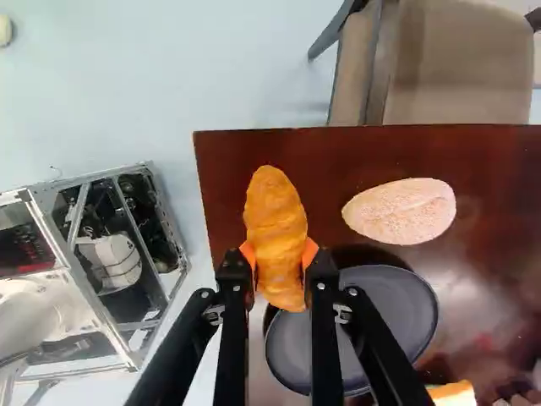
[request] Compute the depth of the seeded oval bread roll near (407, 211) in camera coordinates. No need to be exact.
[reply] About 18 centimeters.
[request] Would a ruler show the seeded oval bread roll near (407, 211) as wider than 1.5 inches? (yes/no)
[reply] Yes.
